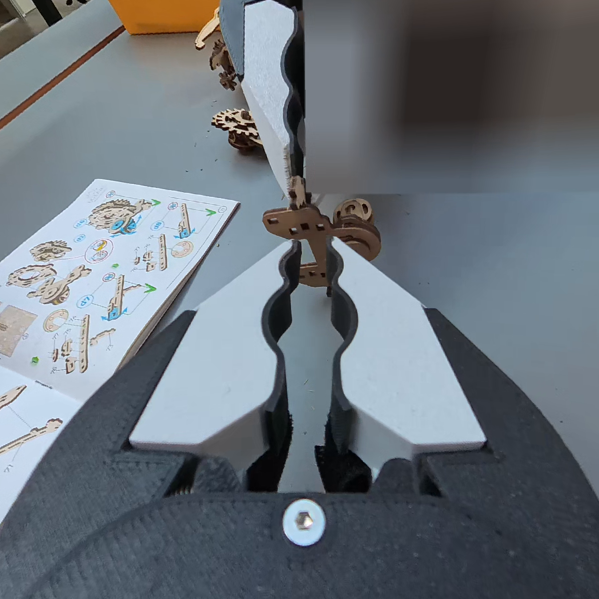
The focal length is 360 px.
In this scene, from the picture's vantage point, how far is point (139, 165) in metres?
0.303

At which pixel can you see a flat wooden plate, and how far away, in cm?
(300, 223), 14.7 cm

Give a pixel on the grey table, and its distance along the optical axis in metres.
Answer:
(489, 308), 0.176 metres

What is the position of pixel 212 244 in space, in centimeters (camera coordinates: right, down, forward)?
(-5.7, -3.7, 23.7)

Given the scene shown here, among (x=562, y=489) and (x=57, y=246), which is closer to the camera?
(x=562, y=489)

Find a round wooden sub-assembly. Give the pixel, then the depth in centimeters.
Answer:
(358,227), 14.7 centimeters

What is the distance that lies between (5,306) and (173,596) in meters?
0.250

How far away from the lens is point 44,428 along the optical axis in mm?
181

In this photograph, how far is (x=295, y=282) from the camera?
0.131 meters

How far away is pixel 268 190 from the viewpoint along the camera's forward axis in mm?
256

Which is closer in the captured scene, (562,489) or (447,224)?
(562,489)

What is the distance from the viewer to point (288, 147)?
5.77 inches

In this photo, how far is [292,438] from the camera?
16.4cm

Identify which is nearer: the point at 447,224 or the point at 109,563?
the point at 109,563

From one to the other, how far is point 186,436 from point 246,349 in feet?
0.075

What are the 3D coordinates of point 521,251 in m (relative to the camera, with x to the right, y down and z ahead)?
(0.123, -0.027, 0.190)

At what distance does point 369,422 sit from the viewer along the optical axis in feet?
0.227

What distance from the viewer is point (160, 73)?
1.308 feet

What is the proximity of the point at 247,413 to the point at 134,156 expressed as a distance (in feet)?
1.026

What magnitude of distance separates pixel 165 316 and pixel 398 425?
6.87 inches
